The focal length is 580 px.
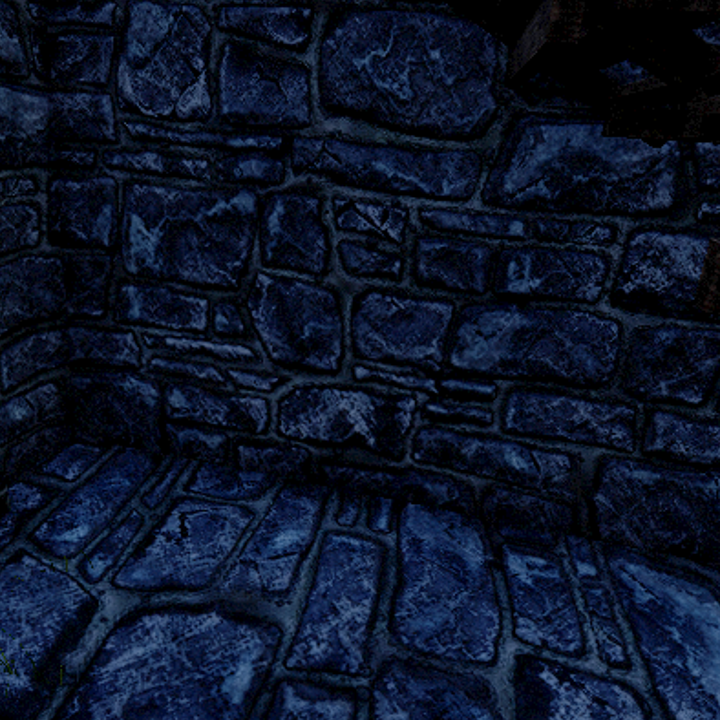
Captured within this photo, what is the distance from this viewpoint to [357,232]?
4.29m

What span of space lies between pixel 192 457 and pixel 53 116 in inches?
121

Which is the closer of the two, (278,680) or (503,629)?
(278,680)

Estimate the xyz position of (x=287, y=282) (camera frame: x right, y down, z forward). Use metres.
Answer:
(-0.58, -0.62, 4.51)

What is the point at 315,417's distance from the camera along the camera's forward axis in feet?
16.1

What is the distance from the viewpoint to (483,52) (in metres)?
3.73

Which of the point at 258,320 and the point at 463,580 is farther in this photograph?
the point at 258,320

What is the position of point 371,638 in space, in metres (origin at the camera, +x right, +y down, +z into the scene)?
(0.05, 1.67, 3.74)

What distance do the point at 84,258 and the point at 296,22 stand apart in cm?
253

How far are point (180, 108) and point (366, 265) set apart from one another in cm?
183

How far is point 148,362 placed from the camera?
4975mm

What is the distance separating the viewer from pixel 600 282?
416cm

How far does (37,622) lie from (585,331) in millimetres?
4036

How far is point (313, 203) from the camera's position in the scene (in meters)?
4.25

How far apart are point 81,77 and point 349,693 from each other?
4537 millimetres

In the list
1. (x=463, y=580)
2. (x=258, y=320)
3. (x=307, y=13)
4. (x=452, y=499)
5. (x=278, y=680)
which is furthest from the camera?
(x=452, y=499)

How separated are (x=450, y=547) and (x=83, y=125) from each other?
430 centimetres

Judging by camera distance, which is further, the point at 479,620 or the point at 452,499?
the point at 452,499

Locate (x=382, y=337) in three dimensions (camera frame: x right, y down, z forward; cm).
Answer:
(16, -19, 455)

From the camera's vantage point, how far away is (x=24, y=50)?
3.86m

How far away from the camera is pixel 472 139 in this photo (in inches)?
155

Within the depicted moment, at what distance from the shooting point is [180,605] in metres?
3.77

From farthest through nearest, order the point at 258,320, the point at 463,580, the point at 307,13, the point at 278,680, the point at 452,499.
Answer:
the point at 452,499
the point at 258,320
the point at 463,580
the point at 307,13
the point at 278,680
